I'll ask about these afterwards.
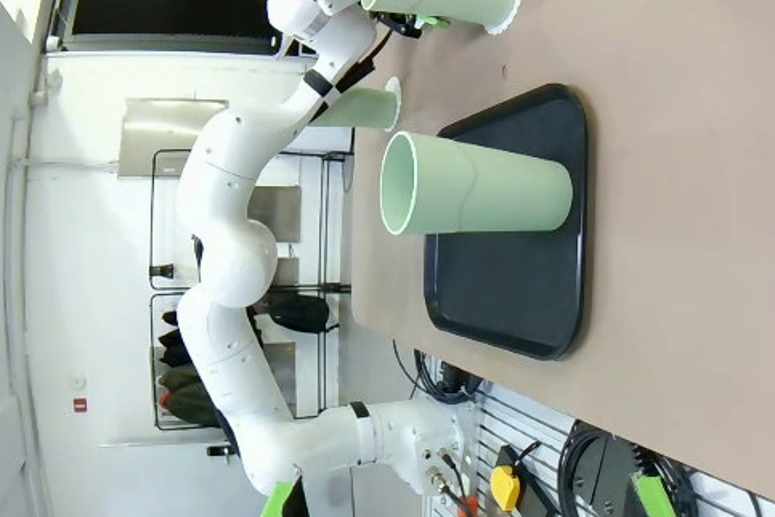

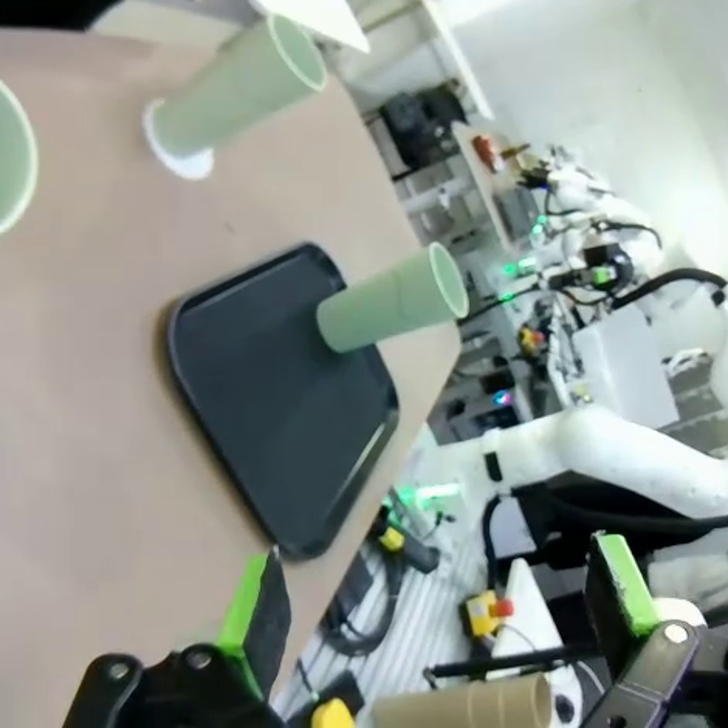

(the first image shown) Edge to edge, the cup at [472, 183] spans 0.076 m.
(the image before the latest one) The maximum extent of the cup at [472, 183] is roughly 0.174 m.
